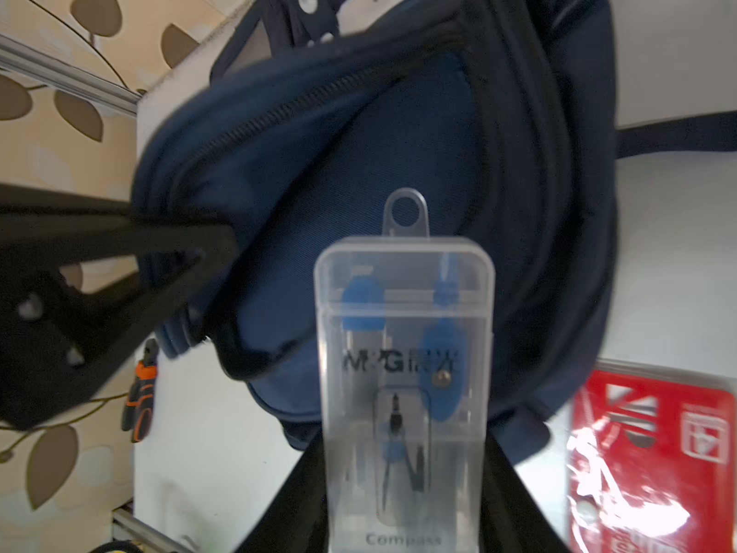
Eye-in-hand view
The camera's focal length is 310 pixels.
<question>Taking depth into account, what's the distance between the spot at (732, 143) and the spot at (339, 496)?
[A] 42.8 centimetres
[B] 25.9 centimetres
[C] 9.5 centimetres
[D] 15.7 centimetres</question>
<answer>[B]</answer>
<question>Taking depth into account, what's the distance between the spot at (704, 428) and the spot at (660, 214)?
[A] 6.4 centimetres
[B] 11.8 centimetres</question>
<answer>[B]</answer>
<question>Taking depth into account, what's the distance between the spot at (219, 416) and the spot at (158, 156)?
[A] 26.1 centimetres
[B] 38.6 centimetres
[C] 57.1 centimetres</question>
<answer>[B]</answer>
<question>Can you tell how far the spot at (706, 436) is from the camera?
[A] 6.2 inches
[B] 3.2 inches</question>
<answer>[A]</answer>
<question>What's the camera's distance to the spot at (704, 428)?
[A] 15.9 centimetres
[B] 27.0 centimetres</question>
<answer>[A]</answer>
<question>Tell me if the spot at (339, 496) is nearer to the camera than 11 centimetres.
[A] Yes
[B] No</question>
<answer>[A]</answer>
